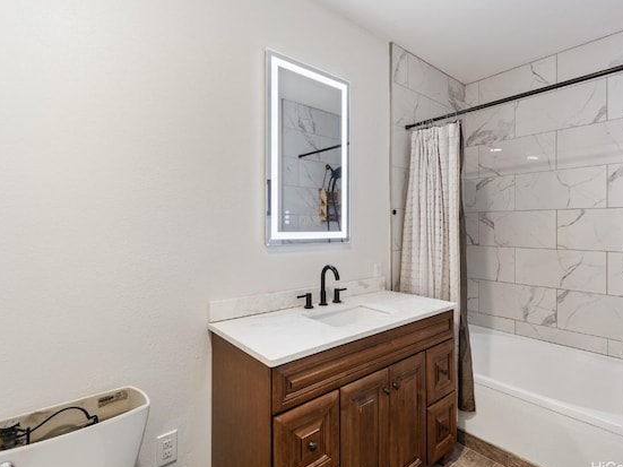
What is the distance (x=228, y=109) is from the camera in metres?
1.51

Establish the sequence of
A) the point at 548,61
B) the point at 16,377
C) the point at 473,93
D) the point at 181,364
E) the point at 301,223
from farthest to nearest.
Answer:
the point at 473,93
the point at 548,61
the point at 301,223
the point at 181,364
the point at 16,377

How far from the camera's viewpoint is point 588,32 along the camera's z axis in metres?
2.06

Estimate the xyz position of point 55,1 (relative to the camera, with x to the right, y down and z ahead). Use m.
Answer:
(-0.87, -0.79, 1.14)

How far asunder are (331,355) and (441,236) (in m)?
1.19

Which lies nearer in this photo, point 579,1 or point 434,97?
point 579,1

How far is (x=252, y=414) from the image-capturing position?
117cm

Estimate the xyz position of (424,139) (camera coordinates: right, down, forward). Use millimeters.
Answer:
(758, -626, 2149)

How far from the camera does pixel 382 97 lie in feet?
7.19

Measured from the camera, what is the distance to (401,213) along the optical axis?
2.30 m

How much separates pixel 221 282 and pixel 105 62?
96 centimetres

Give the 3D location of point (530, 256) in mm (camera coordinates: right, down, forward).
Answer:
(1682, 173, 2438)

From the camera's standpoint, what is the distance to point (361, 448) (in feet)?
4.28

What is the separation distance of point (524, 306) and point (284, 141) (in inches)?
87.2

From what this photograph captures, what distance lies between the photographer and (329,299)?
1889 mm

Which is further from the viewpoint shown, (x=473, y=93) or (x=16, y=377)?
(x=473, y=93)

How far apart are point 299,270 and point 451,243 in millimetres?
977

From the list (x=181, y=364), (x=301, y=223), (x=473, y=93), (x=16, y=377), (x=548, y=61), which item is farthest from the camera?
(x=473, y=93)

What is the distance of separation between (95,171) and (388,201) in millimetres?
1663

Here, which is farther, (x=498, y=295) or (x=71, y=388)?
(x=498, y=295)

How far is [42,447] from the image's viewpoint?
92 cm

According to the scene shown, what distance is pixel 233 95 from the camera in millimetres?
1528

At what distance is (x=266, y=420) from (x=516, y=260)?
2.30 m
